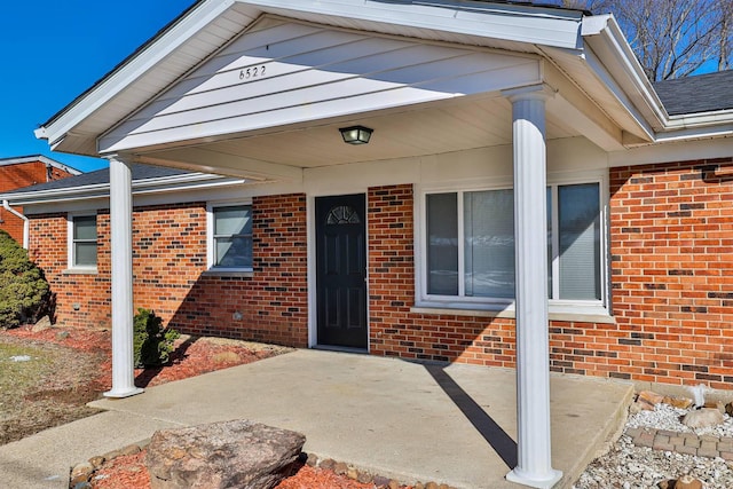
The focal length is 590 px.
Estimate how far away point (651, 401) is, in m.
5.695
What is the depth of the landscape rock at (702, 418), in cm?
504.3
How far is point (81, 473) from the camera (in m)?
4.031
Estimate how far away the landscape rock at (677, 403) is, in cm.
555.9
